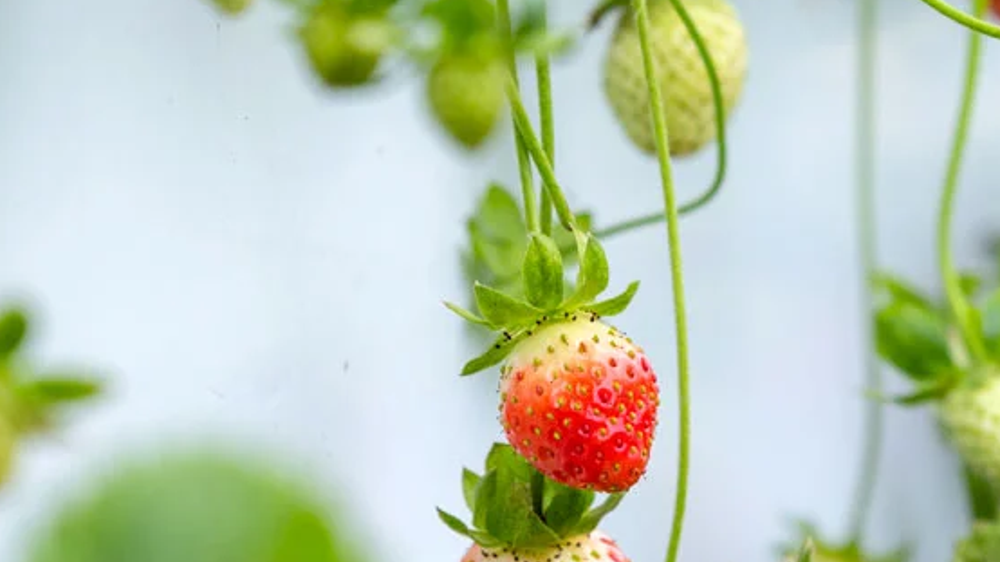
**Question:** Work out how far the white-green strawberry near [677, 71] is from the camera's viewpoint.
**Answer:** 55.8 cm

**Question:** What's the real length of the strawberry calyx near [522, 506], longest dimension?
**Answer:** 3.1 cm

